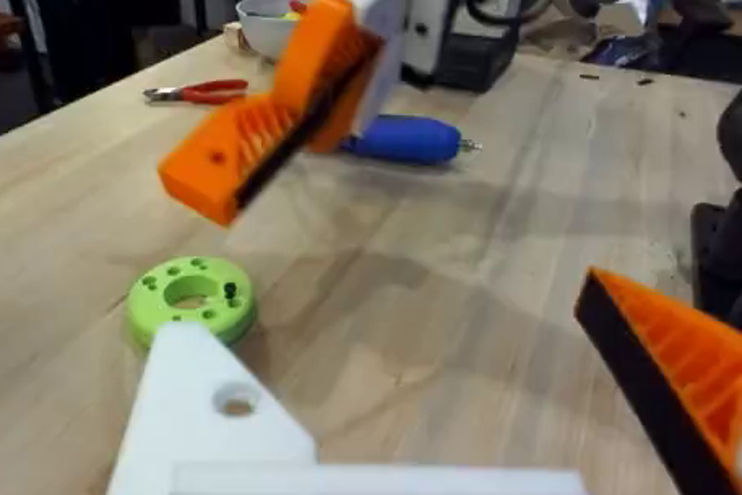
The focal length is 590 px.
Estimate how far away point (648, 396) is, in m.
0.150
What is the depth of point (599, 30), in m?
1.448
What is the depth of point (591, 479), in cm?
32.2
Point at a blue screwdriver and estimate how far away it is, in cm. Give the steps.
Position in the image: (405, 138)
Opposite edges: (408, 163), (412, 118)
Size in pixels = sqrt((412 - 408)^2 + (163 - 118)^2) = 45 px
Physical size: about 4.5 cm
Depth = focal length * physical size / size in pixels = 590 * 4.5 / 45 = 59.0 cm
